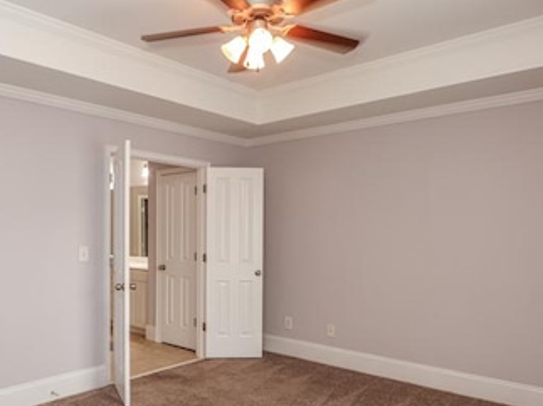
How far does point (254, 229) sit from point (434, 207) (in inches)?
68.6

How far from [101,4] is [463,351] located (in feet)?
13.1

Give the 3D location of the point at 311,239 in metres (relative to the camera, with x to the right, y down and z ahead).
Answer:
(0.38, 0.40, 5.36)

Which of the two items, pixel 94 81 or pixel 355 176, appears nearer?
pixel 94 81

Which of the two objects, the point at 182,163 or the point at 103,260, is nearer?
the point at 103,260

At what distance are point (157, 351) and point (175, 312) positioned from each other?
1.68ft

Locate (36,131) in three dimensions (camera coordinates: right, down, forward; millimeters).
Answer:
(-1898, -587, 3611)

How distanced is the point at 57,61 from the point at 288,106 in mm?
2388

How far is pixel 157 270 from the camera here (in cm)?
578

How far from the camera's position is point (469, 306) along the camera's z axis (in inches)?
178

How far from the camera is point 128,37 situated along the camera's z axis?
3456 millimetres

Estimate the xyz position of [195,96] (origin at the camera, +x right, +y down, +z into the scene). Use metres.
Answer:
(-0.70, -0.95, 4.31)

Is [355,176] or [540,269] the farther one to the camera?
[355,176]

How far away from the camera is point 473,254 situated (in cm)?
453

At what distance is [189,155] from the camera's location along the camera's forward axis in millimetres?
5095

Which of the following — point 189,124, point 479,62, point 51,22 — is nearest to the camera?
point 51,22

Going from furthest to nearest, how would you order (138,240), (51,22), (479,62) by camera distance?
(138,240) → (479,62) → (51,22)

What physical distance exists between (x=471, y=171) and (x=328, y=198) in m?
1.30

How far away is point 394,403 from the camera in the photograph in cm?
412

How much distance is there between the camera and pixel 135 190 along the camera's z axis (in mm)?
6763

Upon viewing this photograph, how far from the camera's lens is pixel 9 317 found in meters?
3.34

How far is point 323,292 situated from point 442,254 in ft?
3.98

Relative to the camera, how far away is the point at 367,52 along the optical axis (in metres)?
4.12
